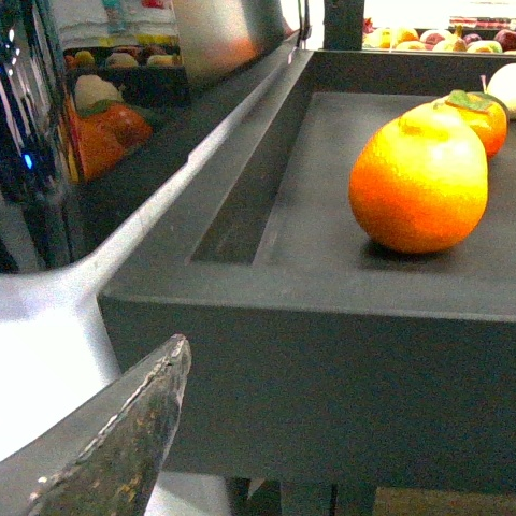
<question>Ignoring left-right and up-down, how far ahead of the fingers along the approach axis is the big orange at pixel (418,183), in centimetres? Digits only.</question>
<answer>15.6</answer>
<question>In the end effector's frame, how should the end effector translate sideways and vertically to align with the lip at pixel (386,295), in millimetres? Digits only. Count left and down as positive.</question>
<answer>-16, 23</answer>
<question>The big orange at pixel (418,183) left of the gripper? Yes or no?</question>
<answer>No</answer>
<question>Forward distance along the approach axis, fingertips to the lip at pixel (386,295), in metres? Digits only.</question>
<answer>0.057</answer>
